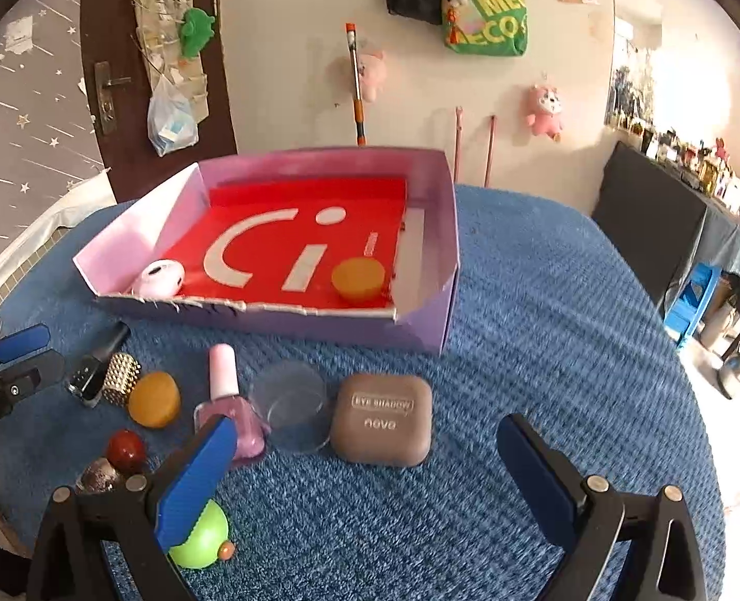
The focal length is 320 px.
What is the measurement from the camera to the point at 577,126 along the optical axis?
103.3 centimetres

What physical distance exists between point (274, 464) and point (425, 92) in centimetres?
138.9

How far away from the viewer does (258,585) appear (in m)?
0.092

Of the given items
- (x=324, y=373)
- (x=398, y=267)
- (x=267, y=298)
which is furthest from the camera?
(x=398, y=267)

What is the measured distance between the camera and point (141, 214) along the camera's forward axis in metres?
0.274

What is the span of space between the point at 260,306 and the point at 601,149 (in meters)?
1.624

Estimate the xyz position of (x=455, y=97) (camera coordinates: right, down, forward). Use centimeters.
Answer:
(35.5, -85.8, 109.5)

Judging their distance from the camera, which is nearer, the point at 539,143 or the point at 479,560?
the point at 479,560

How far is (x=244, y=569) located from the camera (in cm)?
9.7

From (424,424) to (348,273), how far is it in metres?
0.123

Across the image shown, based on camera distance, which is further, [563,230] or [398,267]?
[563,230]

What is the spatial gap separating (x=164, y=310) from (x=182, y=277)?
0.186ft

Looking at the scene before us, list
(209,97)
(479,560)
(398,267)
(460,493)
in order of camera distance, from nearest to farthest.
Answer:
(479,560) → (460,493) → (398,267) → (209,97)

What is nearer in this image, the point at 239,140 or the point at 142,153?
the point at 142,153

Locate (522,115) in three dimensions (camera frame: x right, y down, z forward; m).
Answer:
(0.649, -0.805, 1.077)

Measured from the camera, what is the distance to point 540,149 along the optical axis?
3.769ft

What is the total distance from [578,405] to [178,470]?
203mm

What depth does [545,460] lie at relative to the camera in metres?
0.071

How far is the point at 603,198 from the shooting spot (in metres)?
1.169

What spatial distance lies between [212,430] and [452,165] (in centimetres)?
143.9

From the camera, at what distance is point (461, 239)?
11.66 inches

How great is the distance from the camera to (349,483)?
0.440ft

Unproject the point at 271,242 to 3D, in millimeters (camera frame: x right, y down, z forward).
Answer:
(-98, -58, 301)
